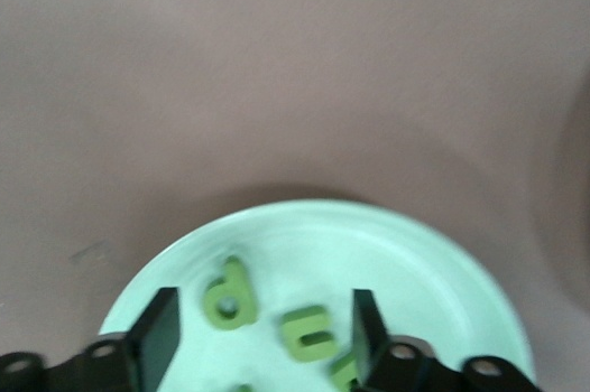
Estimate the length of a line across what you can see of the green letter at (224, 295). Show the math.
Real size: about 2.2 cm
Endpoints: (204, 302), (250, 287)
Size in pixels = sqrt((250 - 204)^2 + (302 - 287)^2) = 48 px
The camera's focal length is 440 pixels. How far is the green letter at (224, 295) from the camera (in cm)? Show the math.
Distance from the camera = focal length * real size / size in pixels = 440 * 2.2 / 48 = 20.2 cm
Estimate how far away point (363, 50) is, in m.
0.191
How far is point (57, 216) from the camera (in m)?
0.202
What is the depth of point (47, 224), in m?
0.203
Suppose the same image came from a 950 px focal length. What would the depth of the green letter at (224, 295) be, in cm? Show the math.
Distance from the camera = focal length * real size / size in pixels = 950 * 2.2 / 48 = 43.5 cm
